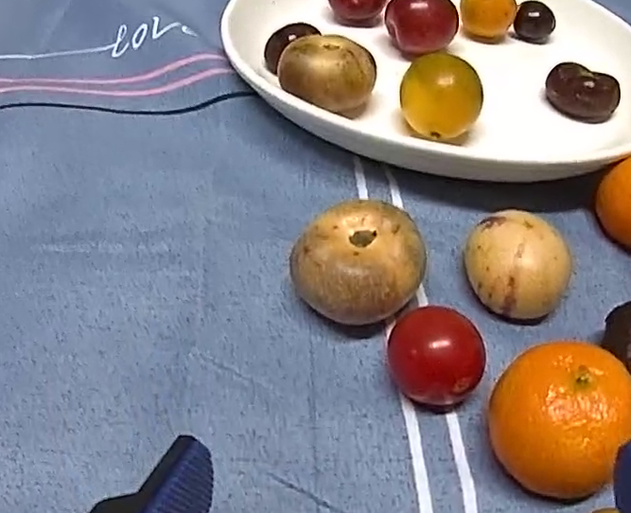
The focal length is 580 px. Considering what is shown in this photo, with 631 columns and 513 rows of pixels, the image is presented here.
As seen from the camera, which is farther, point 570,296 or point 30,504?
point 570,296

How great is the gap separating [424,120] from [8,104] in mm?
224

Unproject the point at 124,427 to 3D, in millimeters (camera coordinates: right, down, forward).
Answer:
(-60, 51, 168)

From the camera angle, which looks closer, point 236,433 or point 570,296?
point 236,433

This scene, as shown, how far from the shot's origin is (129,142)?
265mm

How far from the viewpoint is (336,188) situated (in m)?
0.245

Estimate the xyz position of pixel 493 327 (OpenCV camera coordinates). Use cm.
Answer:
(6.2, 2.5, 19.7)

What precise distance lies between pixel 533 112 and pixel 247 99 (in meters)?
0.148

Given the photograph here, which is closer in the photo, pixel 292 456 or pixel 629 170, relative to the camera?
pixel 292 456

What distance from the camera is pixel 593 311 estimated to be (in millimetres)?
203

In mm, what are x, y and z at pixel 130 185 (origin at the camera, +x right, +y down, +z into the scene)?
(-81, -31, 243)

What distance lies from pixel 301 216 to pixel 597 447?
0.144m

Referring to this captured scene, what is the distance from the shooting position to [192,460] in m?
0.108

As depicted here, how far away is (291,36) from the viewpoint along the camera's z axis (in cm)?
28.0

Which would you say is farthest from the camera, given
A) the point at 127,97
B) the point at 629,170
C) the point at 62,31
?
the point at 62,31

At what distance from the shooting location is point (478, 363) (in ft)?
0.540

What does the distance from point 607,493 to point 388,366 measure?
0.080m

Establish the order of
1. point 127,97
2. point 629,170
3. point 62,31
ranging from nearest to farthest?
point 629,170 → point 127,97 → point 62,31

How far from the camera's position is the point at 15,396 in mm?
173

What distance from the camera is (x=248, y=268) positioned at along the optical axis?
0.214 meters

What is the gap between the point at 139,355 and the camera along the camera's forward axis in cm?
18.7

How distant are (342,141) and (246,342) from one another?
0.095m

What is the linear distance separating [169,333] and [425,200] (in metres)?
0.117
